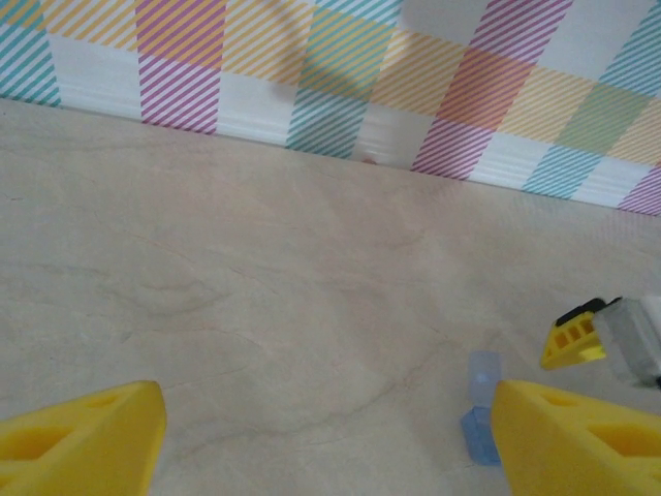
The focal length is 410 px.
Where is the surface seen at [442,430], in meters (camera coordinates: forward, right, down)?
(0.307, 0.090, 0.138)

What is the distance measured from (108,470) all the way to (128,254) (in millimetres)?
306

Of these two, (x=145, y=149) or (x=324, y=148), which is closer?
(x=145, y=149)

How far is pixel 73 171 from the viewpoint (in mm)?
398

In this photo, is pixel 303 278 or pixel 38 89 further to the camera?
pixel 38 89

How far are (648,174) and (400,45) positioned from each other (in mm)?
436

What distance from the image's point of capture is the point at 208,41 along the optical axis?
0.430 metres

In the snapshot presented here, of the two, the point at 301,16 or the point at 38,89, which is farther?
the point at 38,89

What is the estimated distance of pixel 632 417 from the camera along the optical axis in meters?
0.067

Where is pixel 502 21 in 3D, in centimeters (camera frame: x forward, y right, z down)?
(43.4, 19.2, -24.7)

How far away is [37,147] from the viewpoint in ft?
1.339

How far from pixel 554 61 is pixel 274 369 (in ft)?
1.520

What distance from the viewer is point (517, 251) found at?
0.490 meters

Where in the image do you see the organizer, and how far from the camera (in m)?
[479, 423], 0.294 m

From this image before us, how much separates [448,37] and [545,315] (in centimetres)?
31.8

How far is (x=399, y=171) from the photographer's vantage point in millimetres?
546

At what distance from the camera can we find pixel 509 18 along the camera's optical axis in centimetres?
43.2

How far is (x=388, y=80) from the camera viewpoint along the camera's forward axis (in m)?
0.472
